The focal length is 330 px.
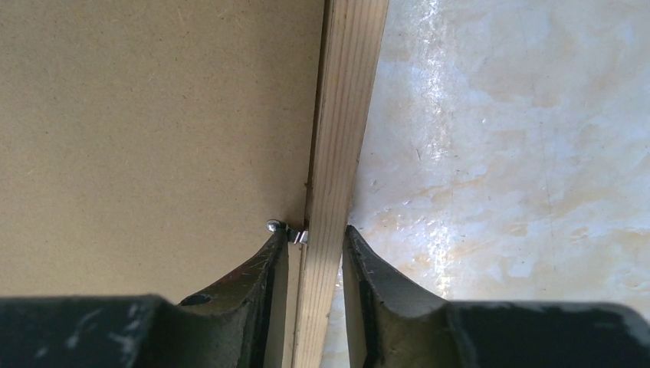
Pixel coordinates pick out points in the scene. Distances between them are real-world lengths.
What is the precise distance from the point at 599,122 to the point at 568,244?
0.06 metres

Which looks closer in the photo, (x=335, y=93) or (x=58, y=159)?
(x=335, y=93)

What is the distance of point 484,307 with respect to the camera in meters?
0.03

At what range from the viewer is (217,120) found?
0.426 ft

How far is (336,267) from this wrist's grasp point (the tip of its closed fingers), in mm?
29

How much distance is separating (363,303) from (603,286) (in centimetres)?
17.0

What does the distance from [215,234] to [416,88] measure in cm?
11.3

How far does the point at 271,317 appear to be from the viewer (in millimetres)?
83

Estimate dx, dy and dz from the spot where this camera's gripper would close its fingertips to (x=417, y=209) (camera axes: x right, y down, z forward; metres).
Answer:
(0.046, -0.010, 0.001)

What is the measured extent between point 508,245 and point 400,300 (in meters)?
0.11

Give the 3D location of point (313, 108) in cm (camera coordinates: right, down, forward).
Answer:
(-0.4, -3.0, 12.6)

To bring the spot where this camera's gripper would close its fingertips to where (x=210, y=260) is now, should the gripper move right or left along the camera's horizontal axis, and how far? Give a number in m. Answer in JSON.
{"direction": "left", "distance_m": 0.056}

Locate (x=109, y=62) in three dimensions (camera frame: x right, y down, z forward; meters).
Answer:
(-0.078, -0.045, 0.119)

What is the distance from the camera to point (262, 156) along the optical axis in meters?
0.14

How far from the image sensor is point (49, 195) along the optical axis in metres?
0.15

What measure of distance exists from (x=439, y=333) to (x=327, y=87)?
0.313ft

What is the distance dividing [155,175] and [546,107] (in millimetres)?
159

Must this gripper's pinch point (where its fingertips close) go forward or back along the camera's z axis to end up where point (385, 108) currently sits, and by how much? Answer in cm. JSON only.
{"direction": "back", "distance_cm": 2.5}

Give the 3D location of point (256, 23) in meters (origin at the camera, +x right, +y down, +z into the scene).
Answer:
(-0.023, -0.055, 0.110)

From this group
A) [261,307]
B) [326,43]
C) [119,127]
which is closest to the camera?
[261,307]

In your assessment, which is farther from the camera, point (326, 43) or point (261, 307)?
point (326, 43)

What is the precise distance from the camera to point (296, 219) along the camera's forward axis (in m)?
0.16

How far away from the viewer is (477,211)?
0.15 m

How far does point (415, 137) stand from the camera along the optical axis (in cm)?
13.1

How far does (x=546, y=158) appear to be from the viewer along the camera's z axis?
13.3 cm

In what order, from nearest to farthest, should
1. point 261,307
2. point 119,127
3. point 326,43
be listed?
1. point 261,307
2. point 326,43
3. point 119,127

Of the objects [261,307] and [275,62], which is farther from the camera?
[275,62]
